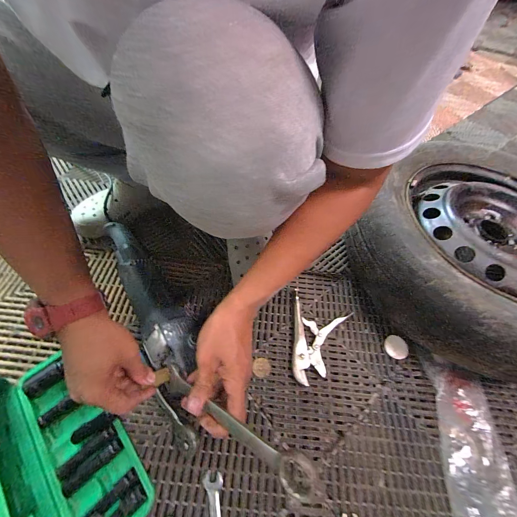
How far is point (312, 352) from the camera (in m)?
0.469
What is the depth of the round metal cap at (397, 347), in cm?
48.2
